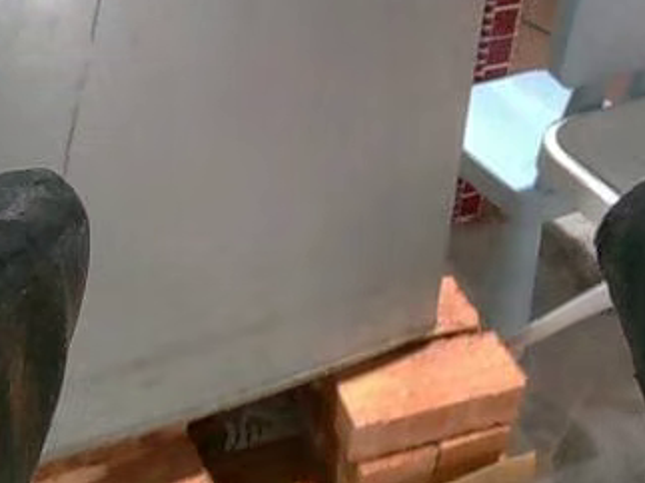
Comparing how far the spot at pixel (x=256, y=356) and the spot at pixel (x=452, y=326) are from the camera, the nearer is the spot at pixel (x=256, y=356).
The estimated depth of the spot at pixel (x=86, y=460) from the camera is 83.5 centimetres.
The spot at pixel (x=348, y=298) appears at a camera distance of 78.7 centimetres.
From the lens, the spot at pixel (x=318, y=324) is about 78.7 centimetres away.
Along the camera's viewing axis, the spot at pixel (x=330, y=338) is 80.6 centimetres out.
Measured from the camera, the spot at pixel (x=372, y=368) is 86.4 centimetres away.
